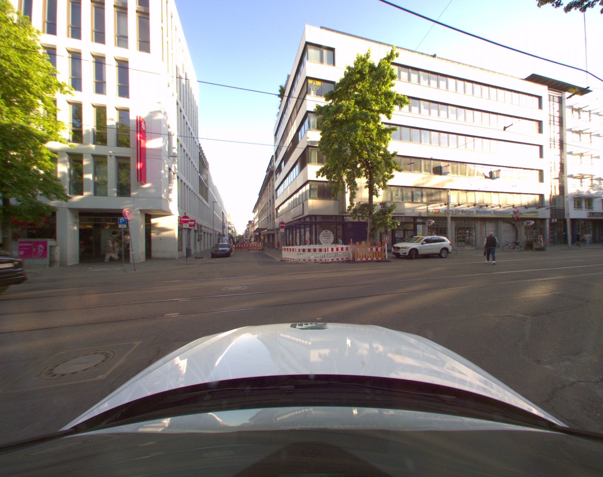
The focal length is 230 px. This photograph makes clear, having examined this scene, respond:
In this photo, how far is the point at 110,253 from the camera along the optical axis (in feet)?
56.3

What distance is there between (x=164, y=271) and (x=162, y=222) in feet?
28.9

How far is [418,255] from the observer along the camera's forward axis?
1720 cm

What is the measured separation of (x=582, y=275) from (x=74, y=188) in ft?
96.4

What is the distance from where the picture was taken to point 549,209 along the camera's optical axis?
94.1ft

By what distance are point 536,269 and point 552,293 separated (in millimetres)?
5695

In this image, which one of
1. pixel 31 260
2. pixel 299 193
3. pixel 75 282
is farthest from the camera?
pixel 299 193

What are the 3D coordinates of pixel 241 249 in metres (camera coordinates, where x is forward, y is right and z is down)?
(36.70, -10.53, 2.00)

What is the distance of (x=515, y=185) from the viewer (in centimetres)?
2259

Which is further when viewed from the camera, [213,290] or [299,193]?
[299,193]

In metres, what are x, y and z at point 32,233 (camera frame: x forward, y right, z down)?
(17.27, -20.91, -0.24)

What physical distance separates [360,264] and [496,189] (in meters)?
23.7

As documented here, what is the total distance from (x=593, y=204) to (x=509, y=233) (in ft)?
53.5

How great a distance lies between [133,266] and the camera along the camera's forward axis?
14.7 meters

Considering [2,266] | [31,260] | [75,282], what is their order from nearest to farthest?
[2,266], [31,260], [75,282]

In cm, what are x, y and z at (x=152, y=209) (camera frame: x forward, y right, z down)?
(1624, -1107, -199)

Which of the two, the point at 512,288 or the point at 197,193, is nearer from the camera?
the point at 512,288

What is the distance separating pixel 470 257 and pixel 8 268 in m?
22.7

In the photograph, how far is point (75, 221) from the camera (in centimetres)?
1565

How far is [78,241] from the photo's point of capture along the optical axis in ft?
52.3

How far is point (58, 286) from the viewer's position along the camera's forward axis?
853 cm

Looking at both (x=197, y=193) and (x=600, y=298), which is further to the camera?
(x=197, y=193)

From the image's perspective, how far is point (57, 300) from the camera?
248 inches
